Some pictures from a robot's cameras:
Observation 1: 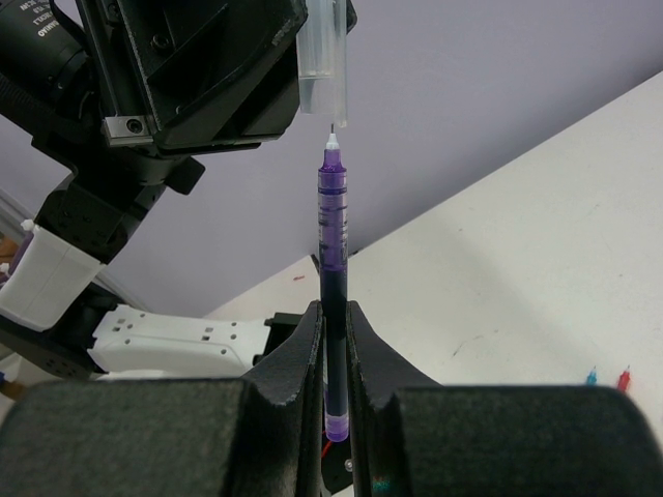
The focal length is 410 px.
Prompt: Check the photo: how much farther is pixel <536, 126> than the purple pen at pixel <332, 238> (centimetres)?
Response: 58.7 centimeters

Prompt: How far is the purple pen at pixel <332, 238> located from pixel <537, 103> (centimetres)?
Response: 70.6 centimeters

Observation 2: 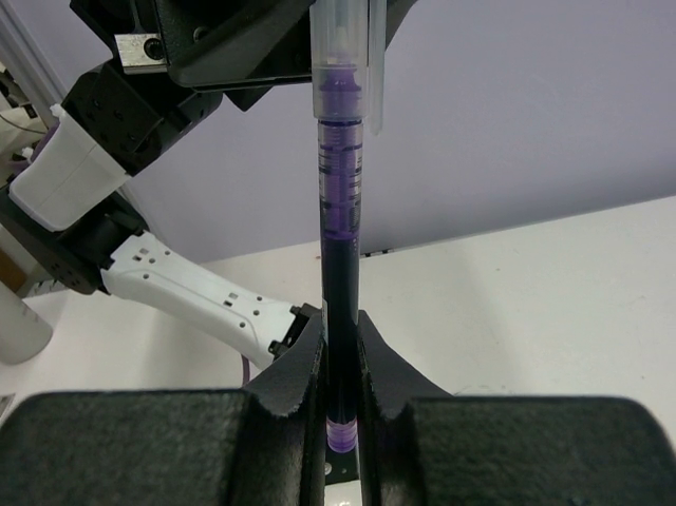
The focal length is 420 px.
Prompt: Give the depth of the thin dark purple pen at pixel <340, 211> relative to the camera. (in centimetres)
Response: 10.0 centimeters

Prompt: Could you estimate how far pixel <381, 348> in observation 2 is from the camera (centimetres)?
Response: 10.7 centimeters

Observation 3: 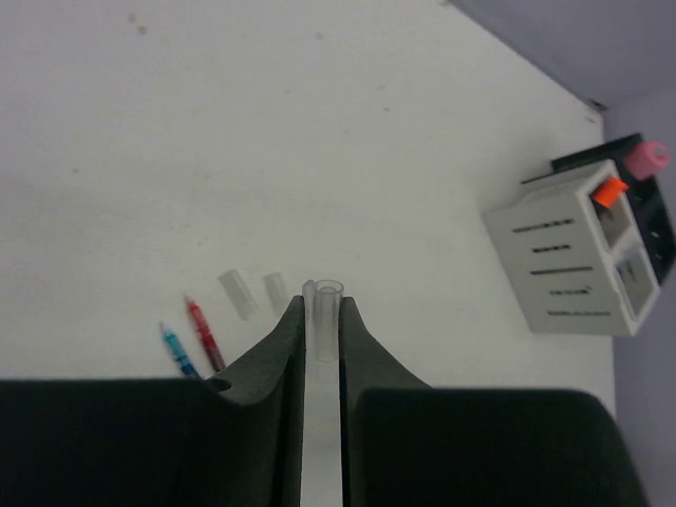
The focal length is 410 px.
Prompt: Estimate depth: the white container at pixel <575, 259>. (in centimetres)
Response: 48.3 centimeters

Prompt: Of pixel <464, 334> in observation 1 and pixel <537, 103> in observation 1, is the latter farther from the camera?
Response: yes

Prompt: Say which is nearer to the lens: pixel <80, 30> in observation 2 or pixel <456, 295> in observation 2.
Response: pixel <80, 30> in observation 2

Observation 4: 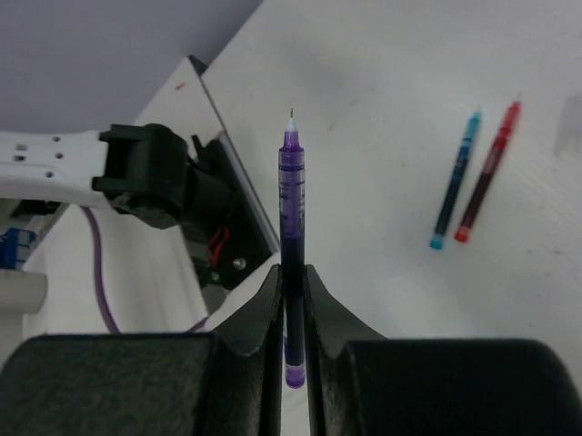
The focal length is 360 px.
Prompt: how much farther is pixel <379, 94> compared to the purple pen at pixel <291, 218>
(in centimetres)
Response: 21.9 centimeters

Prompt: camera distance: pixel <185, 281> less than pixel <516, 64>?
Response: no

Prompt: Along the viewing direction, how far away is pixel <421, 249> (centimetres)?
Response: 29.3 centimeters

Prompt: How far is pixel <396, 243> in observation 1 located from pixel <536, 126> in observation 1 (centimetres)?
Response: 33.5 centimeters

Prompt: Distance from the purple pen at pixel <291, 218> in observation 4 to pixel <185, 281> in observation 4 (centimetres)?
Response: 35.3 centimeters

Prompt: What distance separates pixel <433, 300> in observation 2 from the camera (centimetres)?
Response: 60.1 centimeters

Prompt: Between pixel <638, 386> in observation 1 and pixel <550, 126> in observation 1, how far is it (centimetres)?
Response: 50.6 centimeters

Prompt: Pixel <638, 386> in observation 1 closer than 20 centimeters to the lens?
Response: no

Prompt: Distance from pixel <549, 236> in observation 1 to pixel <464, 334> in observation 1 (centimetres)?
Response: 18.4 centimeters

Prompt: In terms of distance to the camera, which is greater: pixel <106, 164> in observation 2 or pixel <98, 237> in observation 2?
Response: pixel <98, 237> in observation 2

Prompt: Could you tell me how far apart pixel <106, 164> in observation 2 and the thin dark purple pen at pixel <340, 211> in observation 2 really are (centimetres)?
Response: 25.2 centimeters

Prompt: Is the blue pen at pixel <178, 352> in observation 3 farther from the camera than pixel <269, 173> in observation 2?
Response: no

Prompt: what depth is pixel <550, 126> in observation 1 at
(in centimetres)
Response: 72.8 centimeters

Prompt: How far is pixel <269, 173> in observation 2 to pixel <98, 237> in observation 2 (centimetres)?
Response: 27.4 centimeters

